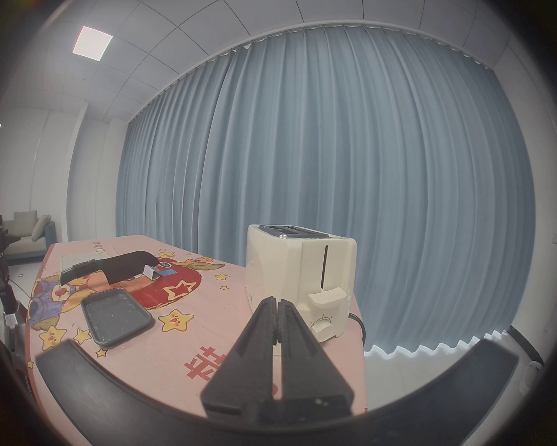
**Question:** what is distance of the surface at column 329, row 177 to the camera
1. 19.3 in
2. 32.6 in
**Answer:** 2. 32.6 in

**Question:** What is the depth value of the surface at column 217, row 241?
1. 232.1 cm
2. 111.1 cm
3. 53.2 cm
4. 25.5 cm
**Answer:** 2. 111.1 cm

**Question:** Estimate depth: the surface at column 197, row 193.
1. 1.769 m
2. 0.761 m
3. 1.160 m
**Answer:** 3. 1.160 m

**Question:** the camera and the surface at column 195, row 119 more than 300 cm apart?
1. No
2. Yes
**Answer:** 1. No

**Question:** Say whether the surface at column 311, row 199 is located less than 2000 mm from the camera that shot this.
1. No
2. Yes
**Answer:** 2. Yes

